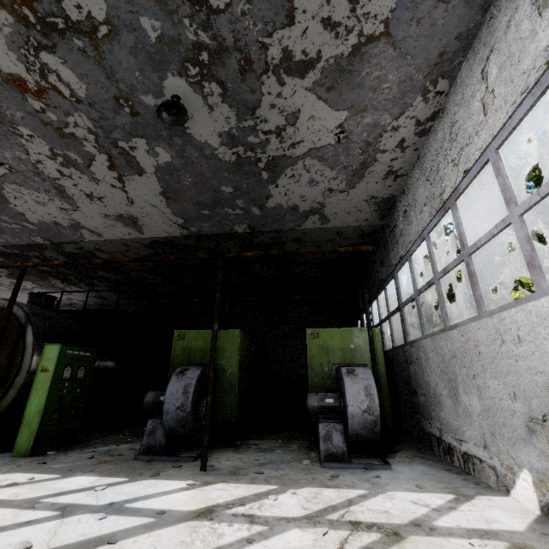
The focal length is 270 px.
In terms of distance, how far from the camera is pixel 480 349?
470cm

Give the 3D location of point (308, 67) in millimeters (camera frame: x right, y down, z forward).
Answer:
(613, -3747, 4965)

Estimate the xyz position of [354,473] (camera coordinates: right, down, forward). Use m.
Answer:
(1.51, 3.73, 5.16)

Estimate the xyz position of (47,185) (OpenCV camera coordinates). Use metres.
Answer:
(-6.65, -2.60, 8.05)

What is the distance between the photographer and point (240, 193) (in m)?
8.34

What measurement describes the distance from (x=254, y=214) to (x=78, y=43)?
227 inches

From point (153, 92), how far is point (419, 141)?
5939 mm

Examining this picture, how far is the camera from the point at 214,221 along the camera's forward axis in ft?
32.3

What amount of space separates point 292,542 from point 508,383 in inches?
146

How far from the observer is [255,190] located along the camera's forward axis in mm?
8219

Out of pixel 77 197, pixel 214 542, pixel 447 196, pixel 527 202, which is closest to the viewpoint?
pixel 214 542

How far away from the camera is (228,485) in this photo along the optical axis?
4.50 meters

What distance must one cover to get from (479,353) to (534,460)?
5.11ft

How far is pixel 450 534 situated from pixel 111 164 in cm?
952

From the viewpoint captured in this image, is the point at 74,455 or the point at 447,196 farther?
the point at 74,455

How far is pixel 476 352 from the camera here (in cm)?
482

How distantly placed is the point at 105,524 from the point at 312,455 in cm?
442

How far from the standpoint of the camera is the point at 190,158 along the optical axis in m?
7.02

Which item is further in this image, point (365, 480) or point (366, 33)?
point (365, 480)

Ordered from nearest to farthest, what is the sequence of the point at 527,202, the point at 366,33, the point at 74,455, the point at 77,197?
the point at 527,202 → the point at 366,33 → the point at 74,455 → the point at 77,197

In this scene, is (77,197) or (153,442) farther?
(77,197)

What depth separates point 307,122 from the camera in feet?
19.8

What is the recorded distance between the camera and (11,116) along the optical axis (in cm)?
593
